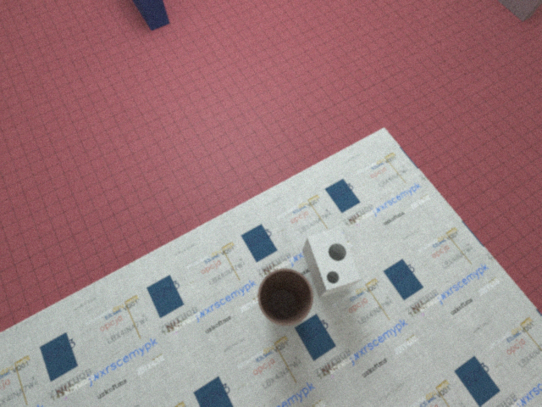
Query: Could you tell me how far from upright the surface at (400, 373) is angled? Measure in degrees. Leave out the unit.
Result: 90
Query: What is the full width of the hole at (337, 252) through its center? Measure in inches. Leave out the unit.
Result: 1.0
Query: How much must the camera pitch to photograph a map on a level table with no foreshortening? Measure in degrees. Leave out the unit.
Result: 22
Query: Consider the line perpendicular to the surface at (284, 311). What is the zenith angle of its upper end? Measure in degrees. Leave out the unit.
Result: 0
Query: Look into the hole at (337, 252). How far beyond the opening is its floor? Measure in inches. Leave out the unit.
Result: 1.7
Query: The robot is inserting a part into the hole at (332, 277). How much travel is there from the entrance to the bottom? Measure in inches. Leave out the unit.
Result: 1.2
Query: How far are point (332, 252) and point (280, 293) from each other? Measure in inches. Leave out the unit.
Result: 4.1
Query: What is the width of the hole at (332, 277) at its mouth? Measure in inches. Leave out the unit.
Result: 0.7
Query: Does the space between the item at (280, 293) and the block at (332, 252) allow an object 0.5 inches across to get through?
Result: Yes
